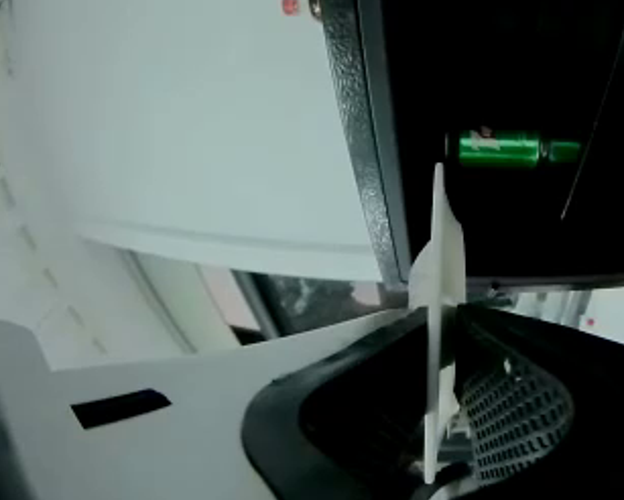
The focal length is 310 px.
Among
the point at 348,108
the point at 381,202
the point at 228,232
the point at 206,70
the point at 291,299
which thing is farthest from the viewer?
the point at 291,299

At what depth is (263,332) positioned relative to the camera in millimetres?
1727

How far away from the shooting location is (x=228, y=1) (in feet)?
1.499

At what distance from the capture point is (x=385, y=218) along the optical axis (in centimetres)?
23.0

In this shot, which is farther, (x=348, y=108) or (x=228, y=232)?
(x=228, y=232)

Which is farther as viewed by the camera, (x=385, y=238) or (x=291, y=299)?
(x=291, y=299)

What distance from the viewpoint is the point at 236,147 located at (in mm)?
699

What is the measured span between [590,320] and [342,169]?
3.619 feet

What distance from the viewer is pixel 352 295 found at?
1382 mm

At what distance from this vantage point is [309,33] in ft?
1.511

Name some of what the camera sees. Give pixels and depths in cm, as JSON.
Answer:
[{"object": "green can", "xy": [517, 149], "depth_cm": 26.7}]

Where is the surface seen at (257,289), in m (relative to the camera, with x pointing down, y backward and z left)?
(0.180, -1.525, 0.250)

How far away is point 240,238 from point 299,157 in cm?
34.9

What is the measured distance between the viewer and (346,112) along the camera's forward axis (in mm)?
167

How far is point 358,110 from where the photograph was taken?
162 millimetres

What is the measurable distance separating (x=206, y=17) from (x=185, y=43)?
8.0cm

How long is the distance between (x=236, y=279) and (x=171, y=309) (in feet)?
2.002

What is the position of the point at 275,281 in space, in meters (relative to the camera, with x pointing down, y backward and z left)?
(0.141, -1.494, 0.164)
